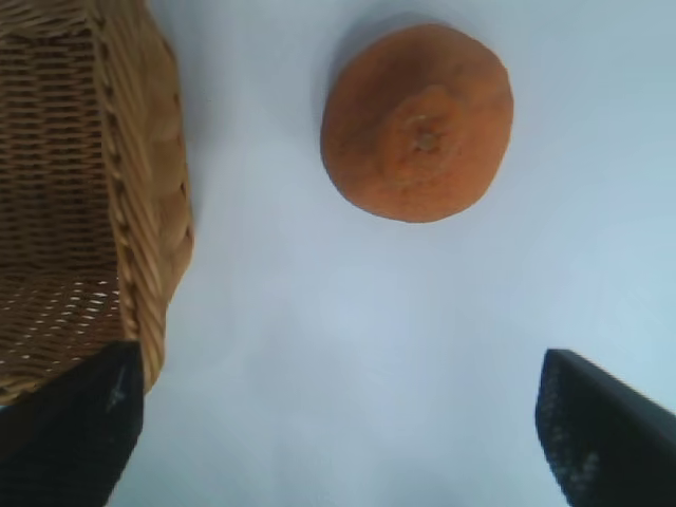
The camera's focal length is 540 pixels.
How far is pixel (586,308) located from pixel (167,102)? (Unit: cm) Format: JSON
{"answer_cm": 22.2}
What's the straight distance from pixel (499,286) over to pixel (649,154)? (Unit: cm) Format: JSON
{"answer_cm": 9.0}
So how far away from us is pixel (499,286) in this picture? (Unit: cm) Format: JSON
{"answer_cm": 27.3}
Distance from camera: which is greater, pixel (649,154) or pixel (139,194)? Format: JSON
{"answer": "pixel (649,154)"}
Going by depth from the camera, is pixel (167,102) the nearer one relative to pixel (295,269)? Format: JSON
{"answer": true}
